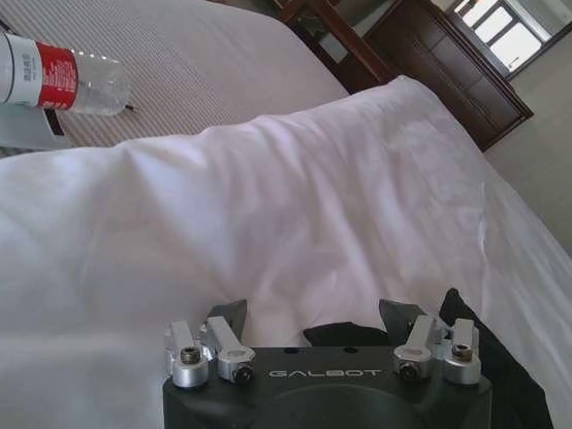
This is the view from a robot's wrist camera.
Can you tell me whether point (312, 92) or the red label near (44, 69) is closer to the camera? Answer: The red label near (44, 69).
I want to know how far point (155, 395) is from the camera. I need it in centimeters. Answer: 15.0 cm.
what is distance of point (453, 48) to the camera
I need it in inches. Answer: 104.4 in.
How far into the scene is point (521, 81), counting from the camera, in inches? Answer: 115.7 in.
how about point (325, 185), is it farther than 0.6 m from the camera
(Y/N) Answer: N.
